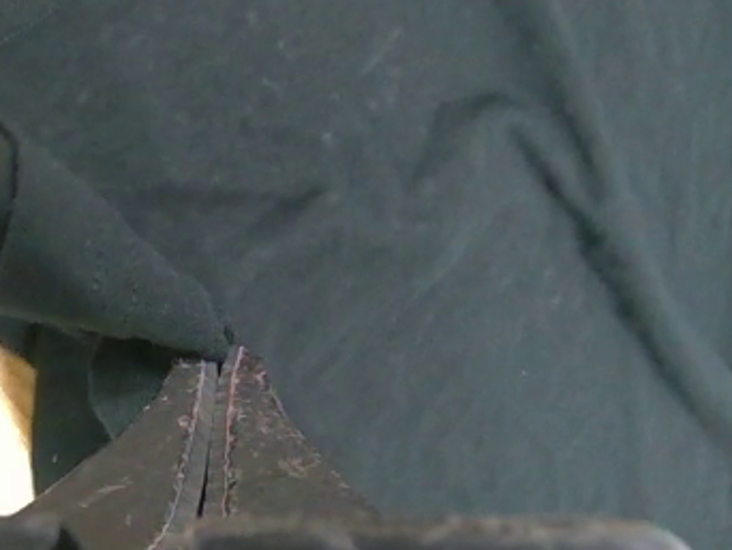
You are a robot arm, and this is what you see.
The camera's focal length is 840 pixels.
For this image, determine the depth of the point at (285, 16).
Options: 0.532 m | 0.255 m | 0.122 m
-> 0.255 m
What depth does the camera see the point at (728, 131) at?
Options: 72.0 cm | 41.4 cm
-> 41.4 cm
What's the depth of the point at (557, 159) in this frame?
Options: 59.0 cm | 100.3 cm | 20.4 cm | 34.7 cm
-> 34.7 cm
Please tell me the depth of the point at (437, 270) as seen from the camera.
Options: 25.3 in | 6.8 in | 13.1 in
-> 13.1 in
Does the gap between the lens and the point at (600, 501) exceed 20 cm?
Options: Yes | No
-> Yes
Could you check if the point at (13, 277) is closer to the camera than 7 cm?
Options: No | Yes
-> No
